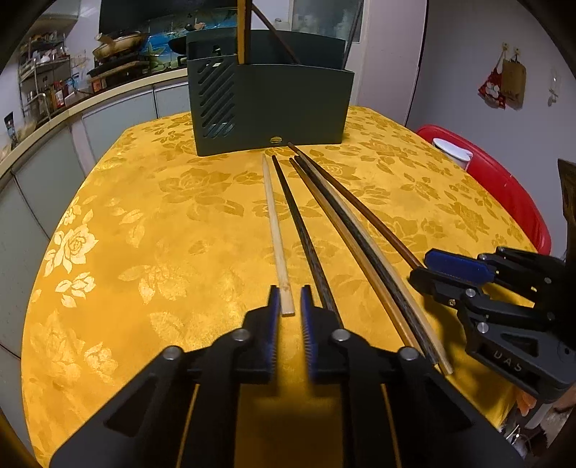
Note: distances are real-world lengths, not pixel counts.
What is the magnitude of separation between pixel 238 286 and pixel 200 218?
0.076 meters

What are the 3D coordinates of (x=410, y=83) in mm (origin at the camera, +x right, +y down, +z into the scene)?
(548, -689, 683)

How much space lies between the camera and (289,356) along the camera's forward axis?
4.24 inches

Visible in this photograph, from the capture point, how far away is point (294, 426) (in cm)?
8.1

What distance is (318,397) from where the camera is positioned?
0.092 m

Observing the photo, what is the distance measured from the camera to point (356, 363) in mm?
64

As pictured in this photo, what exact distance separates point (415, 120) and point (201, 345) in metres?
2.492

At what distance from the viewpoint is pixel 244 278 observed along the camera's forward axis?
141 mm

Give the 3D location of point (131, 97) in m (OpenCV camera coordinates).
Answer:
(-0.635, -0.579, 0.595)

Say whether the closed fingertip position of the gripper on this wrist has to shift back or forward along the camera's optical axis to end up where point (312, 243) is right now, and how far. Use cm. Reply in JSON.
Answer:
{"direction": "forward", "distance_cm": 3.4}

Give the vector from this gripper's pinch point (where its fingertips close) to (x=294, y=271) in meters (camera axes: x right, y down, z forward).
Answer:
(0.005, -0.013, 0.016)

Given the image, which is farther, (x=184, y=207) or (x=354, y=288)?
(x=184, y=207)

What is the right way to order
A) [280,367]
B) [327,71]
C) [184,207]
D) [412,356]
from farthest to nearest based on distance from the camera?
[327,71]
[184,207]
[280,367]
[412,356]

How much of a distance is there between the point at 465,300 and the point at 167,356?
14.6cm

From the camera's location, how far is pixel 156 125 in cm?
36.8

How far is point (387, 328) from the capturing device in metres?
0.120

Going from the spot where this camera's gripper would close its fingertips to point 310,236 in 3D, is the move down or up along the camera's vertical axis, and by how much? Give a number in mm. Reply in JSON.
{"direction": "up", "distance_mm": 37}

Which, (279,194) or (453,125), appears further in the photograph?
(453,125)

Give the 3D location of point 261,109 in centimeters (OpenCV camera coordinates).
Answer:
(-3.1, -15.8, 23.6)

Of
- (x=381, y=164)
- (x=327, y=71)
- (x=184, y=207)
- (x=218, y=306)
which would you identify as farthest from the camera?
(x=381, y=164)

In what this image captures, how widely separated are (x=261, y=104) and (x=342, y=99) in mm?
111

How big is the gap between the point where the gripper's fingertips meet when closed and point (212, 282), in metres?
0.048

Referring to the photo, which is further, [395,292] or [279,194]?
[279,194]

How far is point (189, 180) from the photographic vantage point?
0.217 m

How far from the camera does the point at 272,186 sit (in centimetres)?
21.4

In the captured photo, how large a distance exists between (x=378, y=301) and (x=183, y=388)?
122 mm

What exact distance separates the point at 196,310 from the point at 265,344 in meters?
0.064
